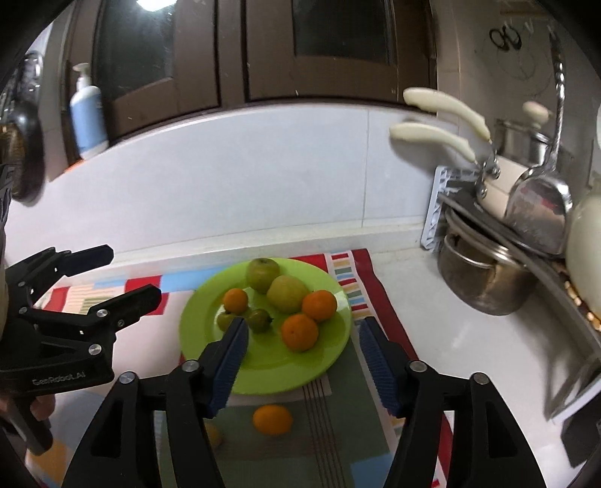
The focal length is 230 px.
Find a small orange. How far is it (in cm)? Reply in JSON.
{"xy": [299, 329], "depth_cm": 23.4}
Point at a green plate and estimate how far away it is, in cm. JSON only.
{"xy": [270, 368], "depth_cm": 22.6}
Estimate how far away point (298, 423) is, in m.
0.181
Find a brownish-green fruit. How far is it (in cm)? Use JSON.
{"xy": [261, 271], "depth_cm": 30.4}
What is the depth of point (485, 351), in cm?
21.8
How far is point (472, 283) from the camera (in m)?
0.269
